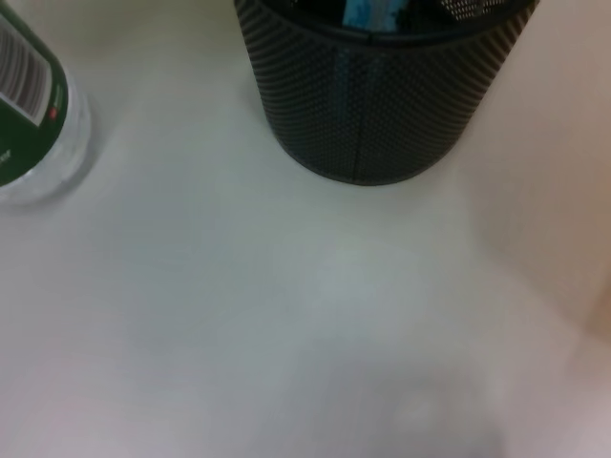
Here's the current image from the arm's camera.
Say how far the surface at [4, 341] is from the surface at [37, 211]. They're about 4.7 cm apart.
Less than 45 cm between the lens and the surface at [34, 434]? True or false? true
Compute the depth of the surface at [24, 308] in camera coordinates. I'd say 20.5 cm.
